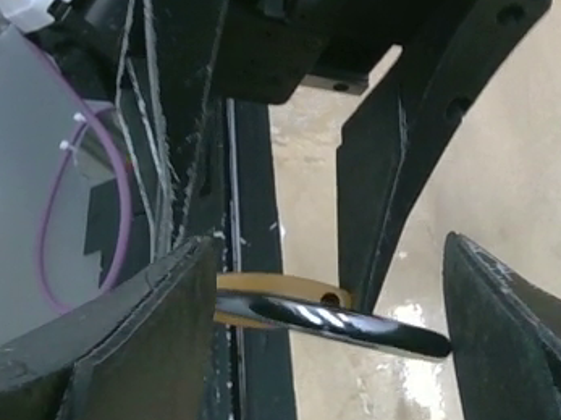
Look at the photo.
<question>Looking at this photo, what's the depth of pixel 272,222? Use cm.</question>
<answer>45 cm</answer>
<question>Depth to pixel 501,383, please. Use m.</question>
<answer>0.09 m</answer>
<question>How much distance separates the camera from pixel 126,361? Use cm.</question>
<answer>9 cm</answer>
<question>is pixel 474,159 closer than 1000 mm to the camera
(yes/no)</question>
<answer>Yes</answer>
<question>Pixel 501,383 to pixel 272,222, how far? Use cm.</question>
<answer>36 cm</answer>
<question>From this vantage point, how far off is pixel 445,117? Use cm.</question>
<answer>19 cm</answer>
